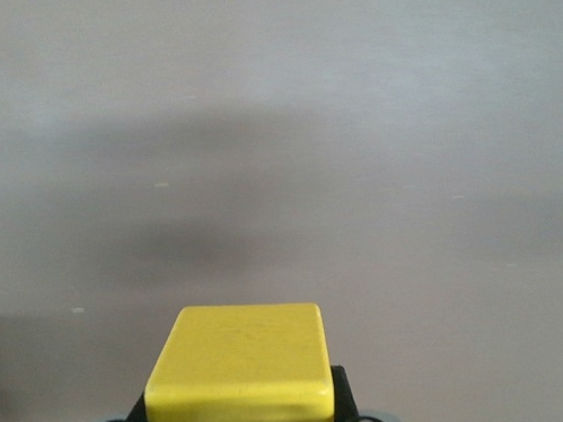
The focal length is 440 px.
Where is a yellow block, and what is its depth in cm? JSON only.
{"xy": [239, 392], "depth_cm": 11.3}
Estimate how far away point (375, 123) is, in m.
0.357
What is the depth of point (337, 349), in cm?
41.2
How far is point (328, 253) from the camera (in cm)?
38.8
